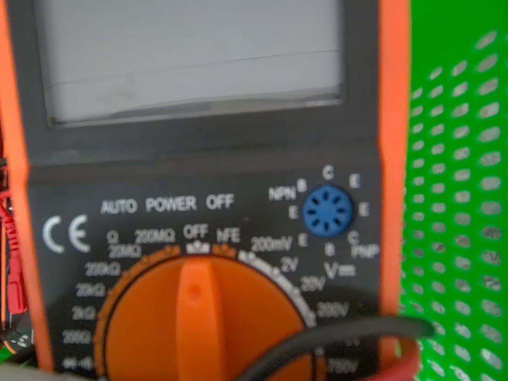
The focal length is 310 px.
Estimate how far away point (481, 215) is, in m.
0.112
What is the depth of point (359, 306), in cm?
6.0
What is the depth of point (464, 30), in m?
0.116
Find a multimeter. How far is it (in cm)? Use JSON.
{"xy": [201, 51], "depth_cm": 6.2}
